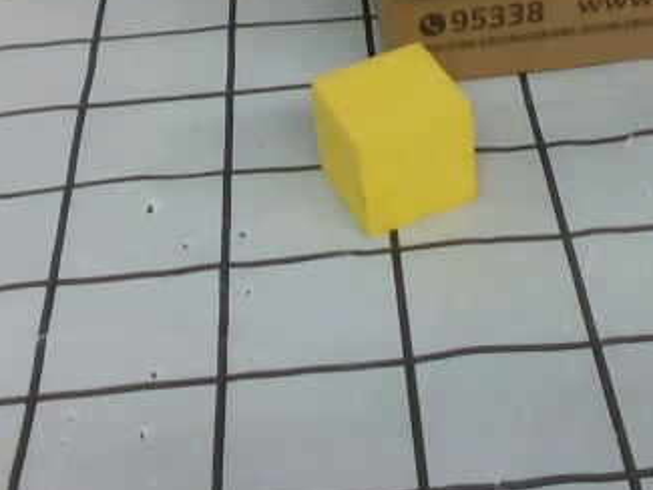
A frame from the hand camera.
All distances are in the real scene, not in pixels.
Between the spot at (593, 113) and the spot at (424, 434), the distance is 13.7 cm.
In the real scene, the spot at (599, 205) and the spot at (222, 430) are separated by 13.0 cm, point to point.
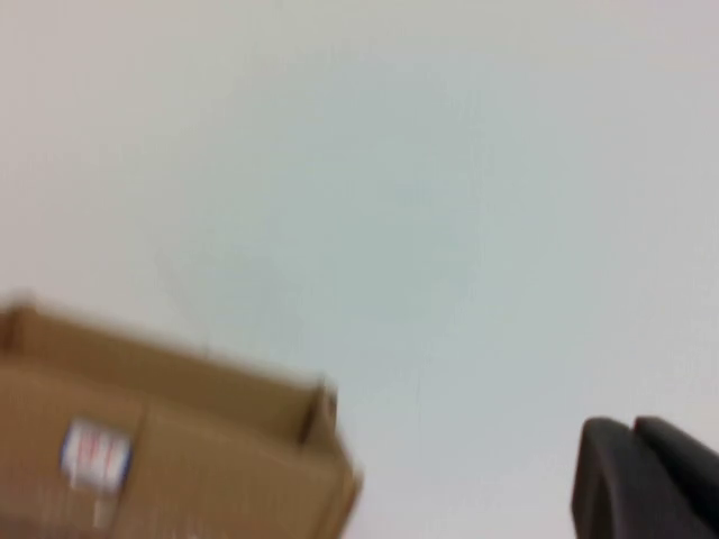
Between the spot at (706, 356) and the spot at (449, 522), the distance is 26.6 cm.
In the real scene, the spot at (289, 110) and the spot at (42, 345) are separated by 28.3 cm, point to point.
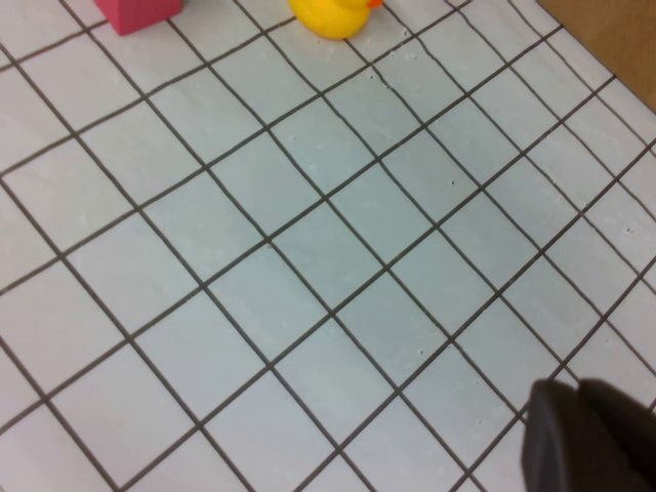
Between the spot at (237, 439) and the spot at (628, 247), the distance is 24.9 cm.
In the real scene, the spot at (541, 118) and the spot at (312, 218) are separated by 16.7 cm, point to point.
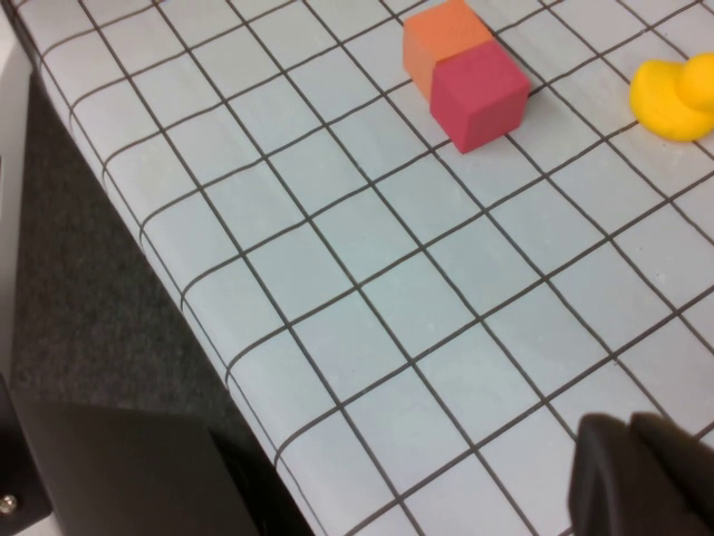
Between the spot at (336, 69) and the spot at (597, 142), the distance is 15.4 cm.
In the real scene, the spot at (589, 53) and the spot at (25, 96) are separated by 35.3 cm, point to point.
